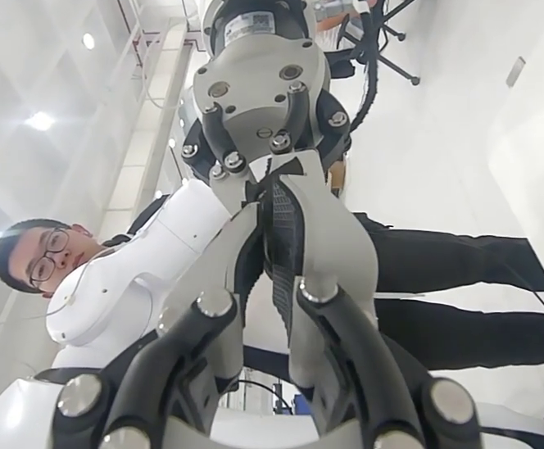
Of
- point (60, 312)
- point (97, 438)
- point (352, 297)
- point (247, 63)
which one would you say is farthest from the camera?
point (60, 312)

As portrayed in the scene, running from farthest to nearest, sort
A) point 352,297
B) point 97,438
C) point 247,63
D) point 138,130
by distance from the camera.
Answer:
point 138,130
point 247,63
point 352,297
point 97,438

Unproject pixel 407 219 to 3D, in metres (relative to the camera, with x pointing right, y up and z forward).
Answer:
(0.935, 0.043, 2.539)

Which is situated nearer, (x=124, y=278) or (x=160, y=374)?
(x=160, y=374)

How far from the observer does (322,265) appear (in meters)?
0.099

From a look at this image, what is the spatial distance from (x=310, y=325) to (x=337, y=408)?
18 mm

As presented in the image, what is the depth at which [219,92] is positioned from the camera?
0.600ft

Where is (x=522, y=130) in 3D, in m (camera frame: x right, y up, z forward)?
(0.303, 0.115, 0.439)

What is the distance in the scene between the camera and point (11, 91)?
13.027 ft

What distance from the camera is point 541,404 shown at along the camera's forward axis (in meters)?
1.199

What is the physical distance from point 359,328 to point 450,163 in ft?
6.795

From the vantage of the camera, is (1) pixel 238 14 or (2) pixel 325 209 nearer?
(2) pixel 325 209

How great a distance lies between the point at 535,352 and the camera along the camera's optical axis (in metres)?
1.002

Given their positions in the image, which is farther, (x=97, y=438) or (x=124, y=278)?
(x=124, y=278)

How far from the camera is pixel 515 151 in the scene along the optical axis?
45.1cm

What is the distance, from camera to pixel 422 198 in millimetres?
2298

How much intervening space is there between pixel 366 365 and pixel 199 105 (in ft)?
0.485

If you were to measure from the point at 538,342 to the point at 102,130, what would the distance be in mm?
5379

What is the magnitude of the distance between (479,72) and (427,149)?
0.612 metres

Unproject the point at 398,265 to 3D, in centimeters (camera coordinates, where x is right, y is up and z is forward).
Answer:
(31.9, -9.8, 93.5)

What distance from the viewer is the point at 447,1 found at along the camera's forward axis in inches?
74.34

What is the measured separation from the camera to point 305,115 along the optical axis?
0.531ft

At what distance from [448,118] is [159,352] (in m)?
2.149
